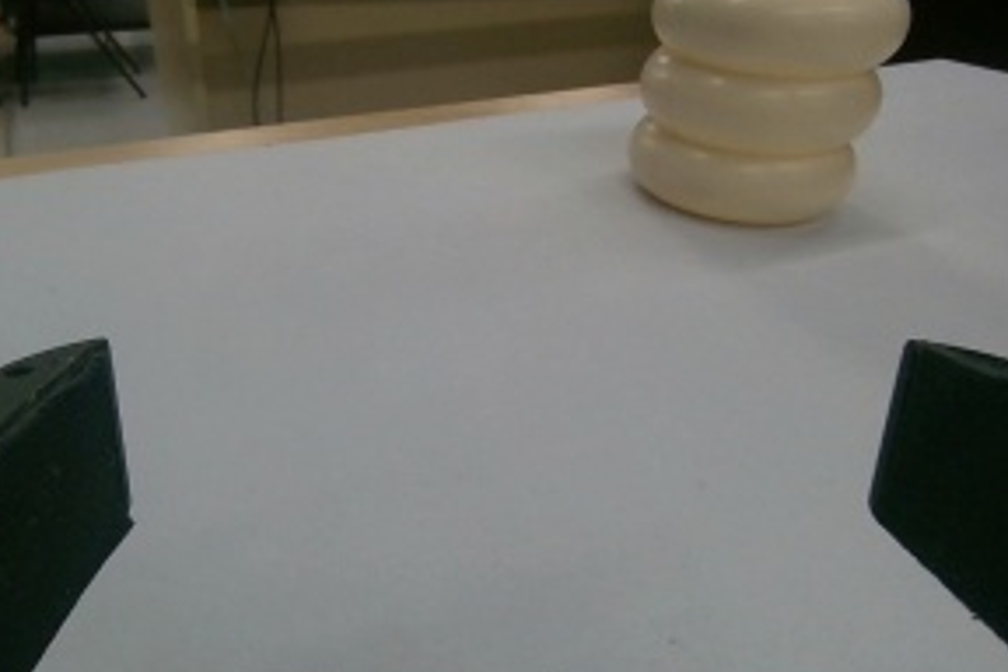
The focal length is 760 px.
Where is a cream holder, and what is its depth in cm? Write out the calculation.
Pixel: (768, 92)
Edges: (642, 72), (877, 109)
Span in the image = √((877 - 642)² + (109 - 72)²) = 238 px
Actual span ≈ 10.0 cm
Distance = focal length · actual span / span in the image = 760 · 10.0 / 238 = 31.9 cm
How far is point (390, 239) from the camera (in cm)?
32.2
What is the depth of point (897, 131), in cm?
46.8
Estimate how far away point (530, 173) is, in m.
0.39
